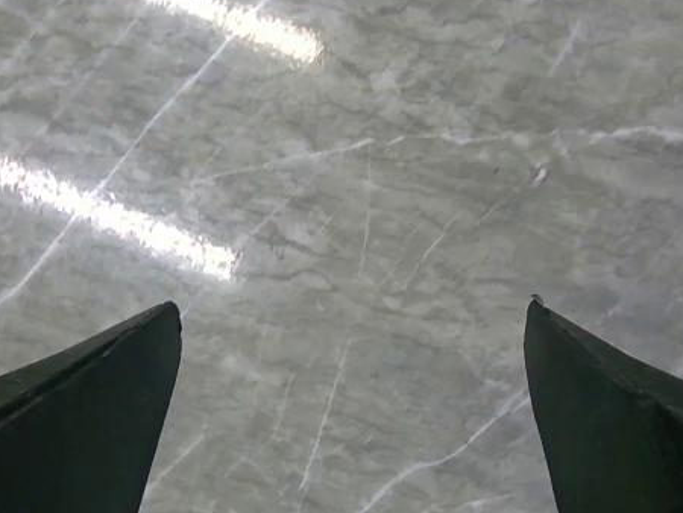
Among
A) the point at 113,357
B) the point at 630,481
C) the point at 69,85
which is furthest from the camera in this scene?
the point at 69,85

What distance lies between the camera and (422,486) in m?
0.317

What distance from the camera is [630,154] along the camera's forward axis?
0.277 m

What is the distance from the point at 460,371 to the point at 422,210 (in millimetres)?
85

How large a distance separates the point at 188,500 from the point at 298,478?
0.063 meters

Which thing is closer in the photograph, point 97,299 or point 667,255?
point 667,255

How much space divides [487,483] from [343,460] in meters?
0.077

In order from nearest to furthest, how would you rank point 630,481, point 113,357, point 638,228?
point 630,481 → point 113,357 → point 638,228

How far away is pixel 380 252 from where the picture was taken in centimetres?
29.9

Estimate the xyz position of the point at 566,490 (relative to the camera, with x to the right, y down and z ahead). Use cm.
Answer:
(4.4, 4.6, 11.6)

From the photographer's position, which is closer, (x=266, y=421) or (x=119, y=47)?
(x=119, y=47)

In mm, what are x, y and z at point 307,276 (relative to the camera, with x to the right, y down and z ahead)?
(-17, 10, 306)

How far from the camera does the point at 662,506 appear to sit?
0.076 m

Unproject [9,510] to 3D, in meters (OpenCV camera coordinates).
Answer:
(-0.045, 0.035, 0.084)

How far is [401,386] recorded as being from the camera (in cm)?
30.9

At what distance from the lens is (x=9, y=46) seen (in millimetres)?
305

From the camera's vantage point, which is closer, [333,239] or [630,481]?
[630,481]

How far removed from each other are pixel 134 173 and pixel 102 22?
0.076 meters

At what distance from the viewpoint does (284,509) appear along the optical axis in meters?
0.328

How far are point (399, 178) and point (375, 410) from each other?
121 millimetres

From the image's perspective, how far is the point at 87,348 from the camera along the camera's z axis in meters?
0.114

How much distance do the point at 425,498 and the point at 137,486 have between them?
226 millimetres

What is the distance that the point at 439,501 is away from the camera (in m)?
0.317
